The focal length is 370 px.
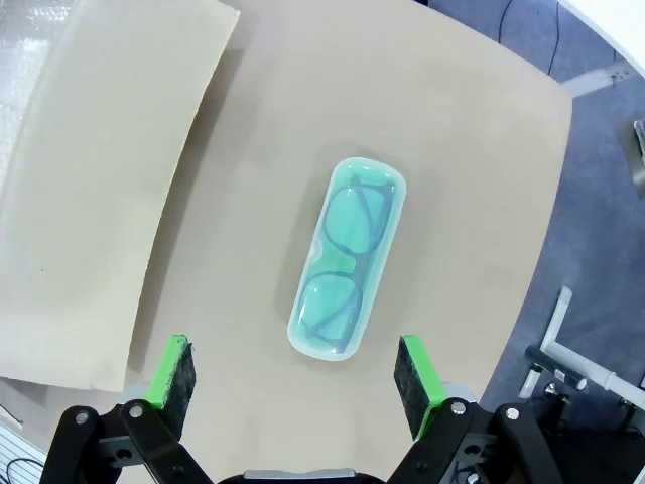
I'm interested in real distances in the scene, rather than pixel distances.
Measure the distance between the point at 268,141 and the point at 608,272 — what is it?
1620mm

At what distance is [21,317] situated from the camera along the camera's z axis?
202mm

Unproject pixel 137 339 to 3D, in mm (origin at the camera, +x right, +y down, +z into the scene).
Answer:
(-168, 82, 292)

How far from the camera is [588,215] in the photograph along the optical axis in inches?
47.44

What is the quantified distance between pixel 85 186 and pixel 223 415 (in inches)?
9.14

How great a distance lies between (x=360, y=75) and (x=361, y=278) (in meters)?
0.173

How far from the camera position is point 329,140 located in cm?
29.1

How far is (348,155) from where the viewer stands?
0.962ft

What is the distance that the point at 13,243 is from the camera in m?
0.190

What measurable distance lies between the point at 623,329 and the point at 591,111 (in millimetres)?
1024

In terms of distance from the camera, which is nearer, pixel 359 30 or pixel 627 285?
pixel 359 30

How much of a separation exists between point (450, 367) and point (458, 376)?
1.4 centimetres

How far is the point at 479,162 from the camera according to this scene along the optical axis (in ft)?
0.994

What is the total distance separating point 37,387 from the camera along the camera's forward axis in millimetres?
288

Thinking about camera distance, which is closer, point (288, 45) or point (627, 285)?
point (288, 45)

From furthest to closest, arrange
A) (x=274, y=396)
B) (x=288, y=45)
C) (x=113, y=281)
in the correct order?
1. (x=274, y=396)
2. (x=288, y=45)
3. (x=113, y=281)

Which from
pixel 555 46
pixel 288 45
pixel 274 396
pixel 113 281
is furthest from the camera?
pixel 555 46

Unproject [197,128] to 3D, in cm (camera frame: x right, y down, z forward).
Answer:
(-10.5, -10.0, 28.1)

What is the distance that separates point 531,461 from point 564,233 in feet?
4.739

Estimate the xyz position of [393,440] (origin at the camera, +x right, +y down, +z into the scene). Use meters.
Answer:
(0.070, 0.190, 0.322)

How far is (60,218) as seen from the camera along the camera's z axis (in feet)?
0.685

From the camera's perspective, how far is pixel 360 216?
279mm

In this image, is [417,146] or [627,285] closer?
[417,146]
